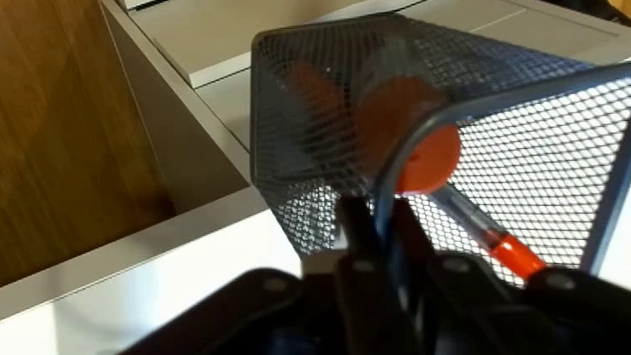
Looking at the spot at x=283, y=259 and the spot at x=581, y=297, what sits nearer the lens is the spot at x=581, y=297.
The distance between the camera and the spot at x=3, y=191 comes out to 102 cm.
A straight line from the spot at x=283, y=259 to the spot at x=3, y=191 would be 78 cm long.
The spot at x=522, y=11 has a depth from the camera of 66 cm.
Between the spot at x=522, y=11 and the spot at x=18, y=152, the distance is 80 cm.
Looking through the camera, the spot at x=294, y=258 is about 43 cm away.
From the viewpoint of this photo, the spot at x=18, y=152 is 100 cm away.
